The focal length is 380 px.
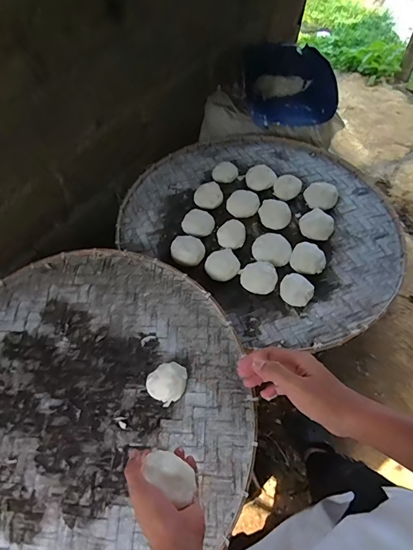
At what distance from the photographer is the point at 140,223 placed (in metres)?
1.000

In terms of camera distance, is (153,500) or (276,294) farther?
(276,294)

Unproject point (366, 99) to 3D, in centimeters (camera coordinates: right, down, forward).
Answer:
(106.9, -117.3, 253.5)

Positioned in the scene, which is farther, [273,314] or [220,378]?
[273,314]

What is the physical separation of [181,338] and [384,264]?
0.530m

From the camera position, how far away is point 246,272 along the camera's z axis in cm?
88.4

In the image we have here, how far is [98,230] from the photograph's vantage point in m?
1.191

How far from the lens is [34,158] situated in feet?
2.835

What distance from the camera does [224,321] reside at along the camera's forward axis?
80.0 centimetres

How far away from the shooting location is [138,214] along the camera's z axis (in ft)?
3.340

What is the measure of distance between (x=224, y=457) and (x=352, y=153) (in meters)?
2.199

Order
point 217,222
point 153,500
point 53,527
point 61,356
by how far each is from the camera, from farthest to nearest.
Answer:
point 217,222, point 61,356, point 53,527, point 153,500

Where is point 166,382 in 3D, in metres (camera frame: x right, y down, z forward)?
(-0.077, 0.204, 0.722)

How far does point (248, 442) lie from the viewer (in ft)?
2.281

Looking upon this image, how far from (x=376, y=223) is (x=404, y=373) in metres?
0.788

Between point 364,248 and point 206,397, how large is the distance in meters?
0.546

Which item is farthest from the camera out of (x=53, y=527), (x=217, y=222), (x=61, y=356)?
(x=217, y=222)

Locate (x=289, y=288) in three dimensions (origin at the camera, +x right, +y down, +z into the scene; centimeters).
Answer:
(18.9, 3.0, 86.2)

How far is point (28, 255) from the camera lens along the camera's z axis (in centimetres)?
101.8

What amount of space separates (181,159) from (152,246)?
35.2 centimetres

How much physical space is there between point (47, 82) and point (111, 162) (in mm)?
308

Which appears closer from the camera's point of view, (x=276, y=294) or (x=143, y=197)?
(x=276, y=294)

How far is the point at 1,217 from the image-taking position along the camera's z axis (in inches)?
34.17
